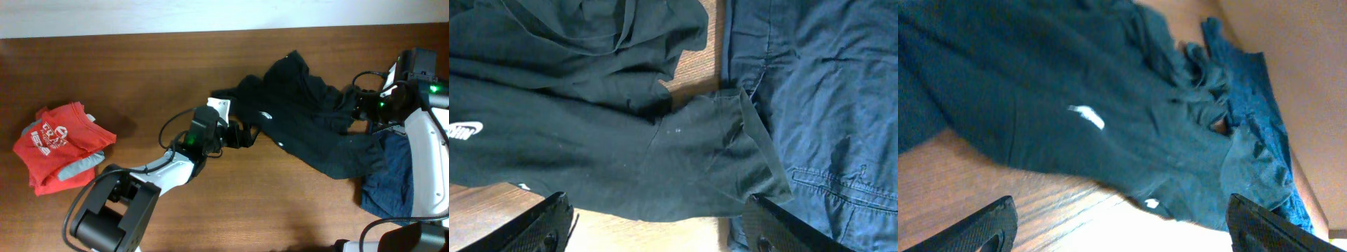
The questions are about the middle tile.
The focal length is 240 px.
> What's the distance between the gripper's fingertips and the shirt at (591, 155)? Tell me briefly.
Estimated at 8.6 inches.
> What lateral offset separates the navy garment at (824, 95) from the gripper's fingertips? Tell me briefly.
About 7.1 inches right.
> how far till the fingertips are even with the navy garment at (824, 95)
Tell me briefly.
That'd be 6.9 inches.
